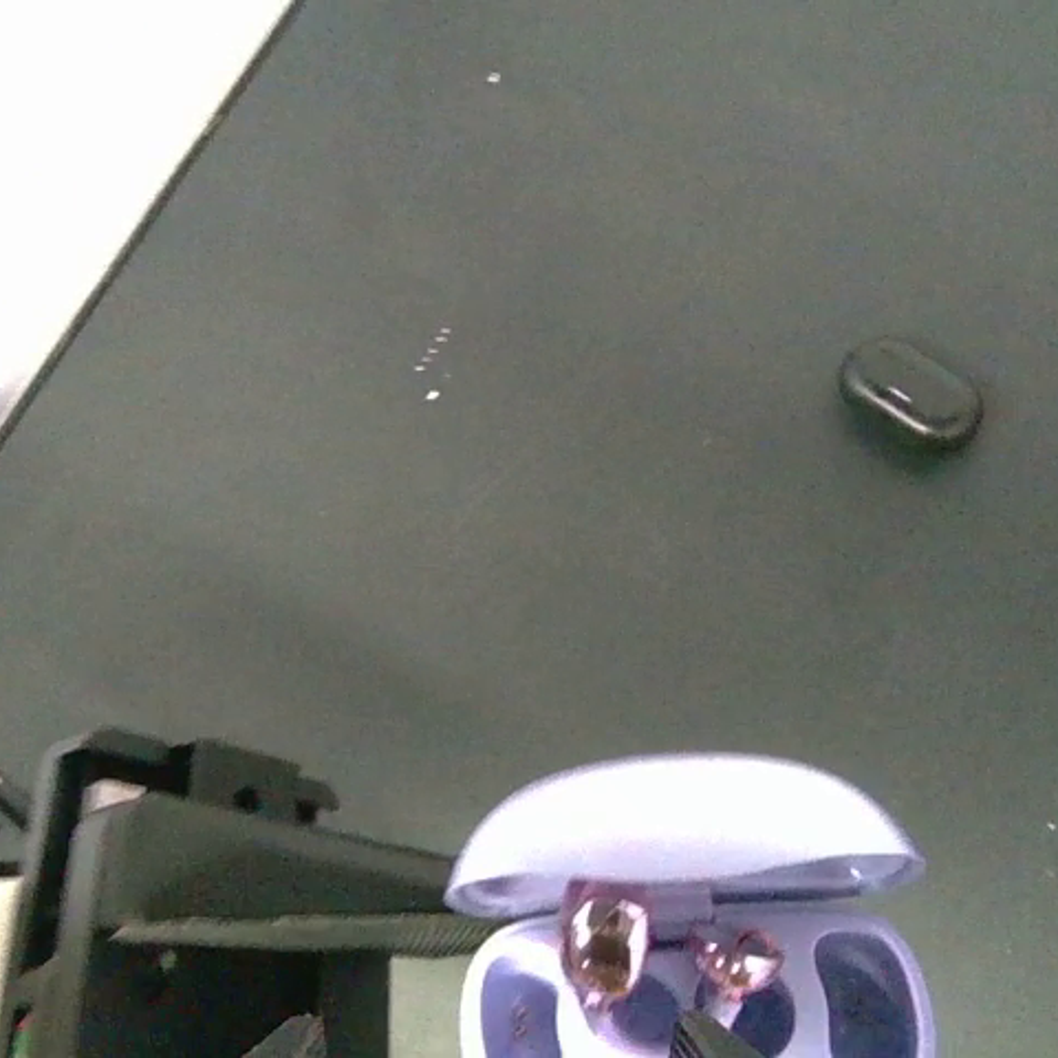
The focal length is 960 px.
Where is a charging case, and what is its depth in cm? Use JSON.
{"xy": [752, 838], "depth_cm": 12.5}
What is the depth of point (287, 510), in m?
0.55
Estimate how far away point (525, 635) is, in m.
0.47
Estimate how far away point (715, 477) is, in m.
0.47
